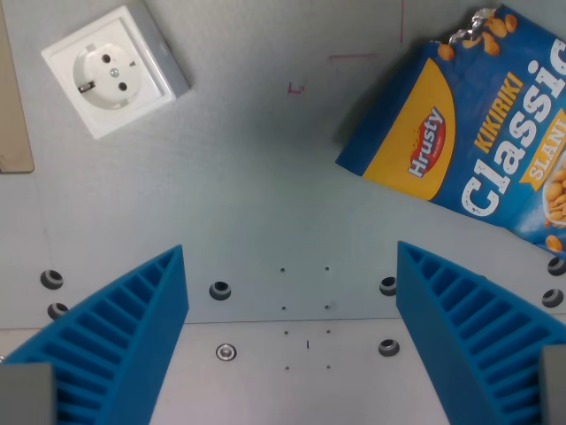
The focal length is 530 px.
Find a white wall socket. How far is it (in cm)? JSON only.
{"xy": [117, 71], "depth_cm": 34.3}
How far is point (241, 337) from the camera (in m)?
0.467
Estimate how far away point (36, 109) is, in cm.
38.1
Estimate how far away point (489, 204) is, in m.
0.389
